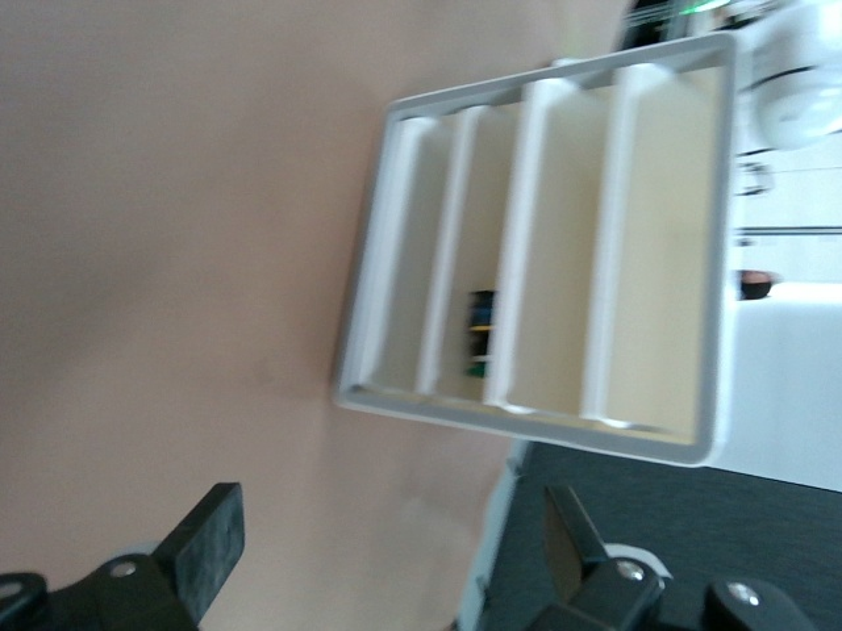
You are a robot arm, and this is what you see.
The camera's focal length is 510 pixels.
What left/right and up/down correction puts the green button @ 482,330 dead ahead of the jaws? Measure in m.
0.061 m right, 0.028 m up
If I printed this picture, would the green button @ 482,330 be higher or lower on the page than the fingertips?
higher
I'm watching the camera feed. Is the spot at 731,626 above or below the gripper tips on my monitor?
below
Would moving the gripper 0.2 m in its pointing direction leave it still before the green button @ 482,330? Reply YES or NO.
YES
